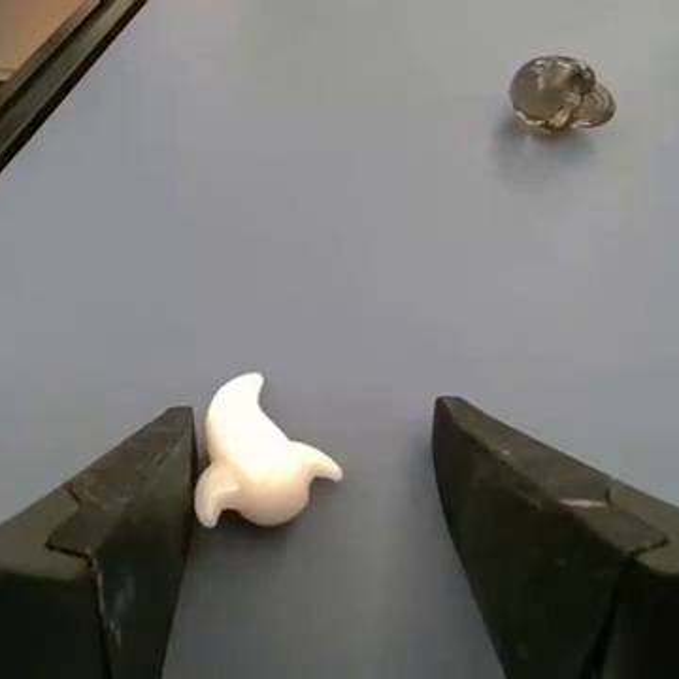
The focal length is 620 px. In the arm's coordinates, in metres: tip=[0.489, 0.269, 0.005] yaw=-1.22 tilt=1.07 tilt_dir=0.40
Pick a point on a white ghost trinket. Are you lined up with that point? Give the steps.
White ghost trinket: at (261, 453)
Going straight down, the gripper lands at: (309, 443)
Offset right in the image ≈ -0.008 m
Offset up in the image ≈ -0.005 m
Image right, in the arm's axes = (cos(yaw), sin(yaw)) = (cos(-1.22), sin(-1.22)) = (0.344, -0.939)
Image up, in the arm's axes = (-sin(yaw), cos(yaw)) = (0.939, 0.344)
Move = offset right × image right + offset up × image up = -0.008 × (0.344, -0.939) + (-0.005) × (0.939, 0.344) = (-0.007, 0.006) m
New position = tip + move = (0.489, 0.269) + (-0.007, 0.006) = (0.482, 0.275) m
Distance to move = √((-0.007)² + 0.006²) = 0.009 m
Lined up (within 0.02 m)? 0.009 < 0.02, so yes
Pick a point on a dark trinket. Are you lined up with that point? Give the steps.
Dark trinket: at (559, 91)
Going straight down, the gripper lands at: (309, 443)
Offset right in the image ≈ 0.070 m
Offset up in the image ≈ 0.093 m
Image right, in the arm's axes = (cos(yaw), sin(yaw)) = (cos(-1.22), sin(-1.22)) = (0.344, -0.939)
Image up, in the arm's axes = (-sin(yaw), cos(yaw)) = (0.939, 0.344)
Move = offset right × image right + offset up × image up = 0.070 × (0.344, -0.939) + 0.093 × (0.939, 0.344) = (0.111, -0.034) m
New position = tip + move = (0.489, 0.269) + (0.111, -0.034) = (0.600, 0.235) m
Distance to move = √(0.111² + (-0.034)²) = 0.116 m
Lined up (within 0.02 m)? 0.116 ≥ 0.02, so no
